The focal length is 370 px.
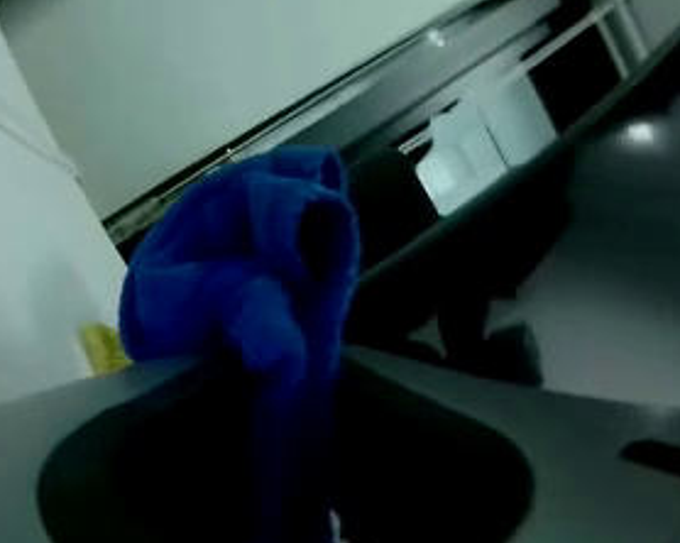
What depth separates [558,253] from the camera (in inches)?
5.76

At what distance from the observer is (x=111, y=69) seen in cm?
38.2

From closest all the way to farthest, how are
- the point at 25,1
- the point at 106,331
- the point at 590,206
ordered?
the point at 590,206
the point at 106,331
the point at 25,1

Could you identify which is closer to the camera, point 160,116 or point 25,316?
point 25,316

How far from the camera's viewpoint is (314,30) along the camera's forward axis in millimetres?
444

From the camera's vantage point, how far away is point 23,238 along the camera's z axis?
0.569 ft

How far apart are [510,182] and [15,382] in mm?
225

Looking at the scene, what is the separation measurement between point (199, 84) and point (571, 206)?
45.8cm

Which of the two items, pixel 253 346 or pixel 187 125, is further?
pixel 187 125

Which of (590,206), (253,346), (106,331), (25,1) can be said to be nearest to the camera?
(253,346)

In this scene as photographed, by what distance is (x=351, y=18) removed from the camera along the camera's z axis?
17.81 inches

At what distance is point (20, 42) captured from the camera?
32.7cm

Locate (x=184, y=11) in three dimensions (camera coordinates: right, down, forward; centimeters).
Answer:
(-20.3, -34.5, 38.4)

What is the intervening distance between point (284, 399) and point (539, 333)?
11.4 cm

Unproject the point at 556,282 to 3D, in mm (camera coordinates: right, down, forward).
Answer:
(89, 8, 149)

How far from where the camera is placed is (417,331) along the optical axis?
14.1 cm

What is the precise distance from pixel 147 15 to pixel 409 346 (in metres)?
0.513

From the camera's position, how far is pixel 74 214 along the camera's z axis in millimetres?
248

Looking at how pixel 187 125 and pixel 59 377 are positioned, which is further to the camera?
pixel 187 125

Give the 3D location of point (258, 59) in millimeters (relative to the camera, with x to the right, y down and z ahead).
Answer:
(-107, -286, 438)

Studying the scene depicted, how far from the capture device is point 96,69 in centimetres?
37.6

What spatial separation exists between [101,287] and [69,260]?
0.036 metres

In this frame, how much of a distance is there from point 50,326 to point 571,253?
25.7 cm
